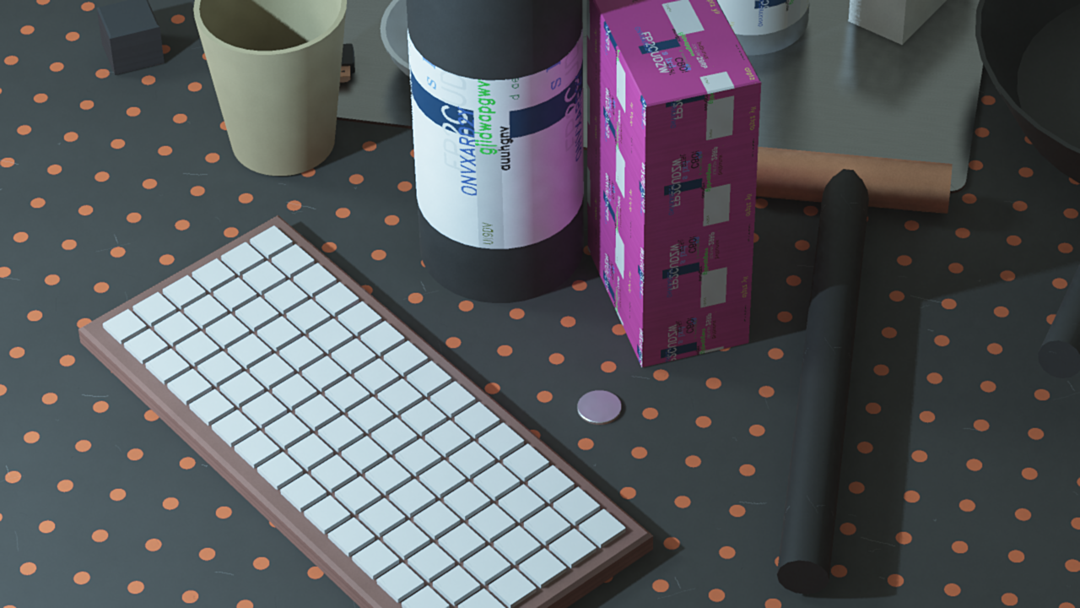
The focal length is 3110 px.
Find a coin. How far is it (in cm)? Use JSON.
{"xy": [599, 407], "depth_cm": 158.2}
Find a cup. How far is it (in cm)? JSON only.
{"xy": [275, 86], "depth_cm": 164.9}
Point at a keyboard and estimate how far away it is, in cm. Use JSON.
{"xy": [360, 435], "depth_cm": 155.1}
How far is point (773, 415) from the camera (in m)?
1.579
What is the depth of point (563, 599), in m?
1.483
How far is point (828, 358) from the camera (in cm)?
156.8
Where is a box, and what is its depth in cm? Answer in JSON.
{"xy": [672, 172], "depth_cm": 151.2}
